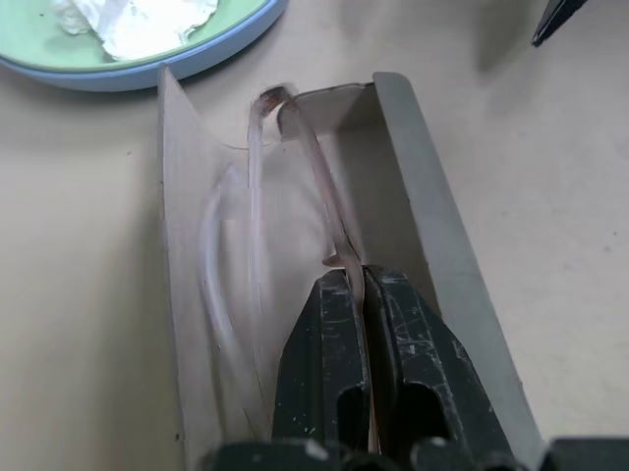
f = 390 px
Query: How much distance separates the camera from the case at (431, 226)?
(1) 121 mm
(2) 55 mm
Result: 1
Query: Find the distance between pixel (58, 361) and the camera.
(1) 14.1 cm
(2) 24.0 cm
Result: 1
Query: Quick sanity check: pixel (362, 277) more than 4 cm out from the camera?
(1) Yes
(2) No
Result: 1
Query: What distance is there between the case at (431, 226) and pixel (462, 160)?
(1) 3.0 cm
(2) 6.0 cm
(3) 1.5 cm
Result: 2
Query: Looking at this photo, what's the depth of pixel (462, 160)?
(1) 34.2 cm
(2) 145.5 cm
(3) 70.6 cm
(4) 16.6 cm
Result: 4
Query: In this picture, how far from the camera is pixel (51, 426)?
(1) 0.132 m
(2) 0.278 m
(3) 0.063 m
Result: 1
